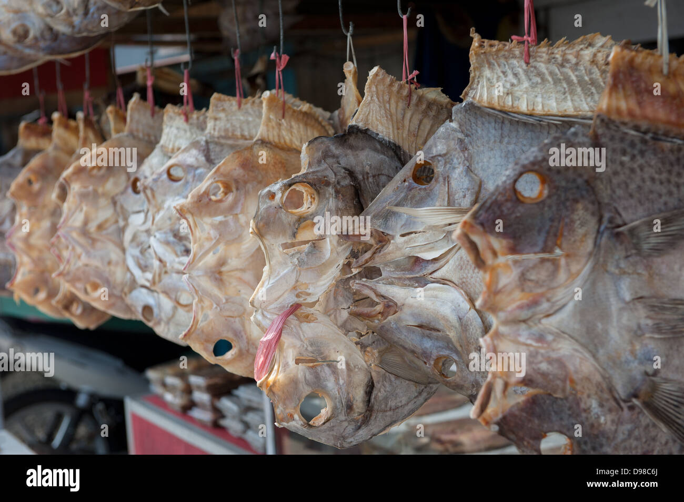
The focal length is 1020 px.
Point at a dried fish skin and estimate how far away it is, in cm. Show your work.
Pixel: (230, 235)
Edges: (204, 356), (275, 96)
Apparent size = √((275 − 204)² + (356 − 96)²) = 270 px
True size ≈ 25.0 cm
Depth = focal length × true size / apparent size = 1020 × 25.0 / 270 = 94.4 cm
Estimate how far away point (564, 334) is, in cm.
68.1
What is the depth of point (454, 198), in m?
0.76
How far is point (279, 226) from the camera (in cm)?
82.1
